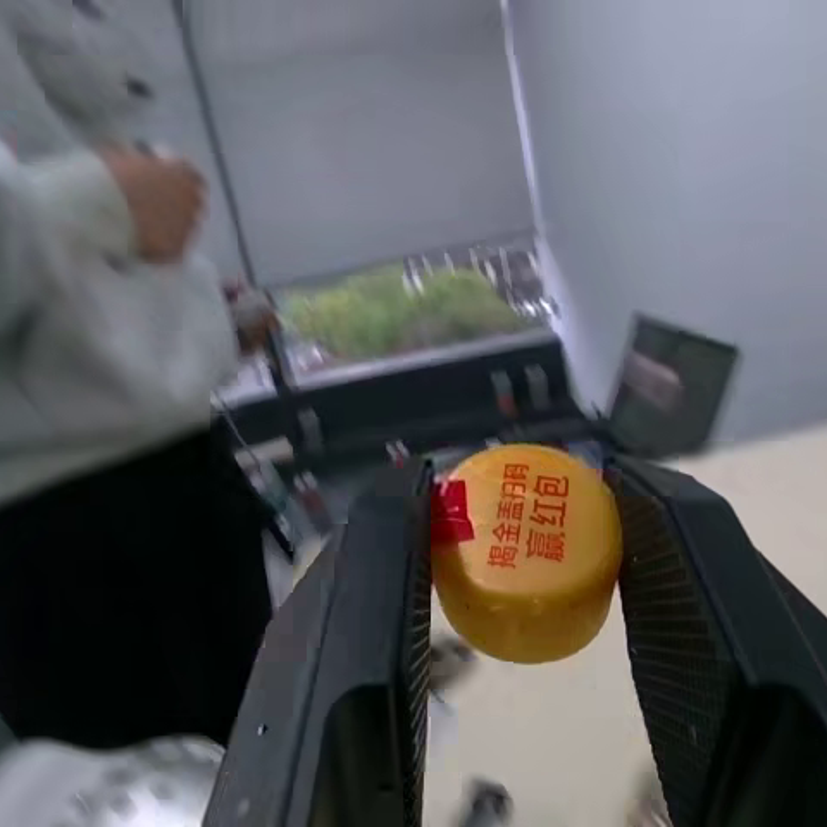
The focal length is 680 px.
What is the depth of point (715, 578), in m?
0.068
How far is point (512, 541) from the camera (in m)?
0.090
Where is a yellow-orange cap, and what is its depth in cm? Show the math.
Location: (526, 548)
Edge pixels: (527, 445), (527, 662)
Size in the image = 662 - 445 = 217 px
True size: about 3.0 cm
Distance from the camera = focal length * true size / size in the image = 680 * 3.0 / 217 = 9.4 cm
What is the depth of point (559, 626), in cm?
8.7
